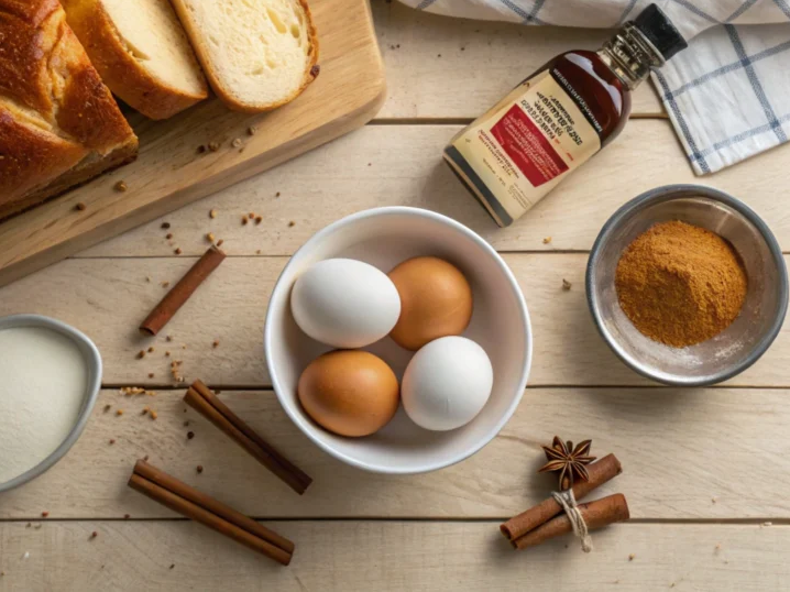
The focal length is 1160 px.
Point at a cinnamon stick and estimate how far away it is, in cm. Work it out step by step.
Position in the image: (210, 512)
Edges: (132, 471), (291, 556)
Size in the image = √((291 − 132)² + (556 − 471)²) = 180 px
True size ≈ 9.8 cm
Depth = focal length × true size / size in the image = 1160 × 9.8 / 180 = 63.2 cm
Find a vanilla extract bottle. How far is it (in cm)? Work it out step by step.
Position in the image: (559, 118)
Edges: (471, 189), (670, 23)
Size in the image = √((670 − 471)² + (189 − 23)²) = 259 px
True size ≈ 14.0 cm
Depth = focal length × true size / size in the image = 1160 × 14.0 / 259 = 62.7 cm
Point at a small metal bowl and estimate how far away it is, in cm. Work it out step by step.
Position in the image: (731, 339)
Edges: (636, 199), (744, 368)
Size in the image = √((744 − 636)² + (368 − 199)²) = 201 px
True size ≈ 11.0 cm
Depth = focal length × true size / size in the image = 1160 × 11.0 / 201 = 63.5 cm
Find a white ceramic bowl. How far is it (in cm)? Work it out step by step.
Position in the image: (484, 328)
Edges: (390, 207), (427, 470)
Size in the image = √((427 − 390)² + (470 − 207)²) = 266 px
True size ≈ 13.7 cm
Depth = focal length × true size / size in the image = 1160 × 13.7 / 266 = 59.7 cm
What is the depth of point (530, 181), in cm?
62.8
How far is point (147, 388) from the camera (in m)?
0.646
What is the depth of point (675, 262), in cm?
62.4
